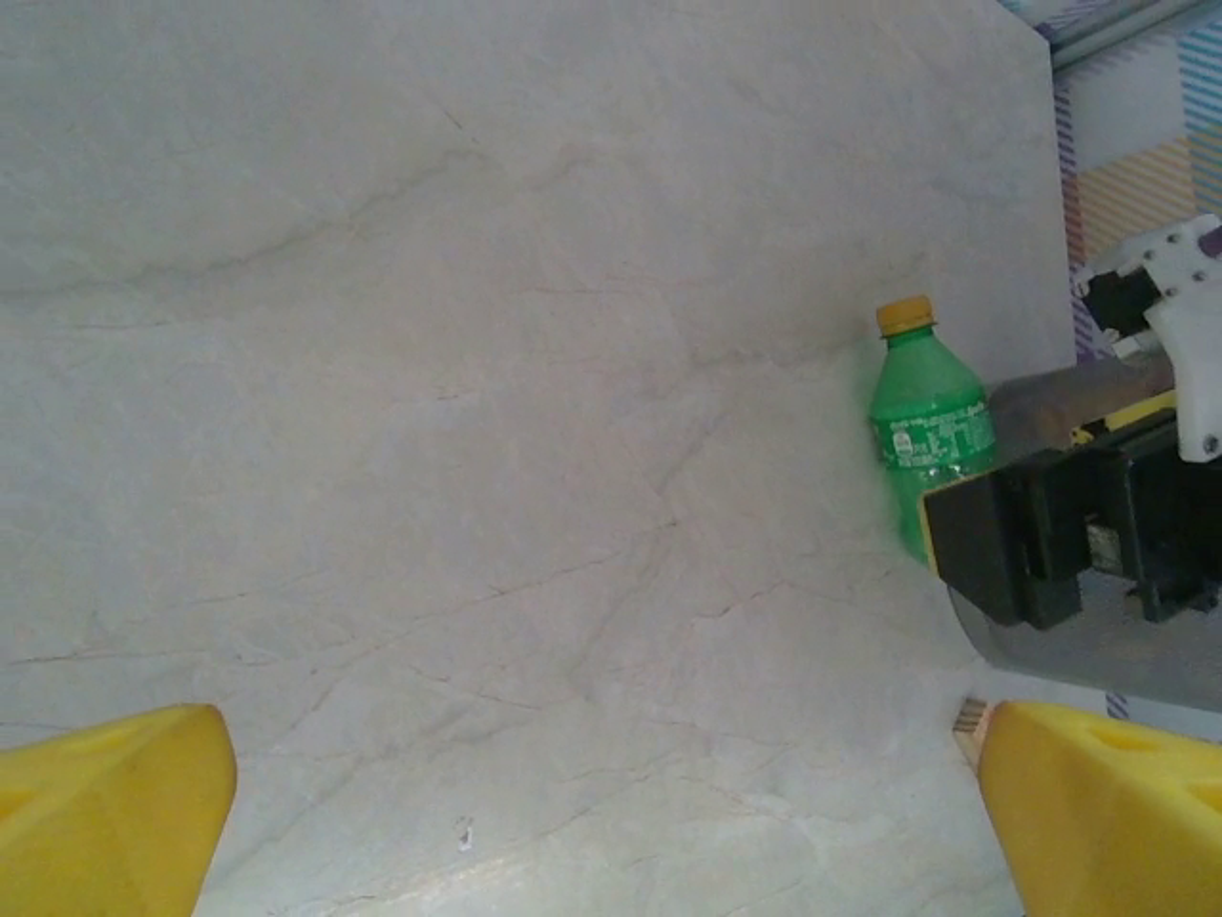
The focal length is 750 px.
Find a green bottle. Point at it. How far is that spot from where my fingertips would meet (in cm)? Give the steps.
Where the fingertips would meet: pixel (606, 744), depth ≈ 9.3 cm
Green bottle: pixel (930, 421), depth ≈ 41.6 cm
Forward = object depth − fingertip depth = 41.6 − 9.3 = 32.3 cm
Right of the fingertips ≈ 18.3 cm
Down from the fingertips ≈ -5.7 cm
Distance = √(forward² + right² + down²) = √(32.3² + 18.3² + (-5.7)²) = 37.6 cm
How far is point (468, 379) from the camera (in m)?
0.299
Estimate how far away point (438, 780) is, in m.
0.277
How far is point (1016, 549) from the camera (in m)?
0.266
